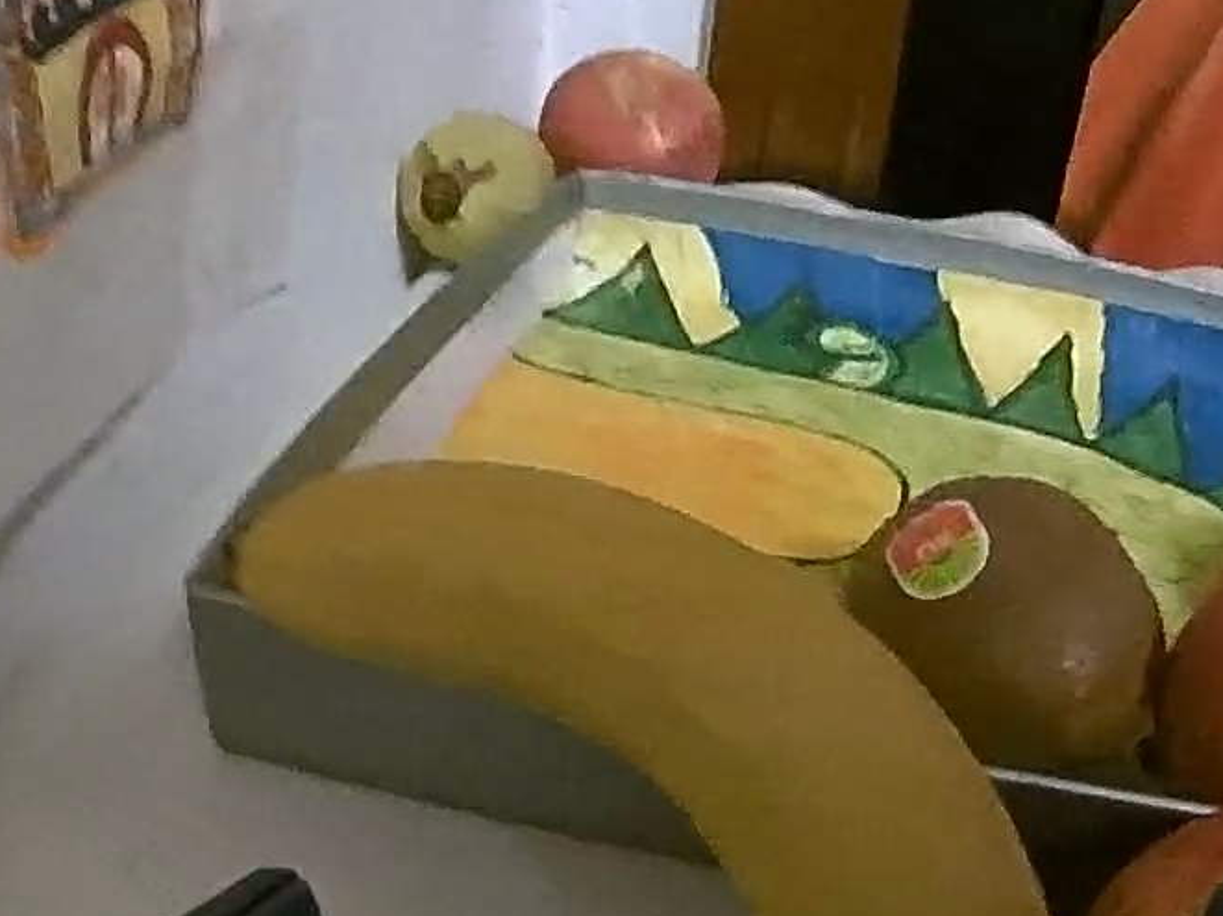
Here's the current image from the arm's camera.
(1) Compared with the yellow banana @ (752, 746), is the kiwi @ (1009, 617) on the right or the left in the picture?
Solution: right
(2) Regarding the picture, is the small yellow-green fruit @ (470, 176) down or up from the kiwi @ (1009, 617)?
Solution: up
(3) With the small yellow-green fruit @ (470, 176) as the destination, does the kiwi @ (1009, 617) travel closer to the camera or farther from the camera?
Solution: farther
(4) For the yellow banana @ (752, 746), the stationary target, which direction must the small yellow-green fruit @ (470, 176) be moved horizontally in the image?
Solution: right
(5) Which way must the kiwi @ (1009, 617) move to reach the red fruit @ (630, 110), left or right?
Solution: left
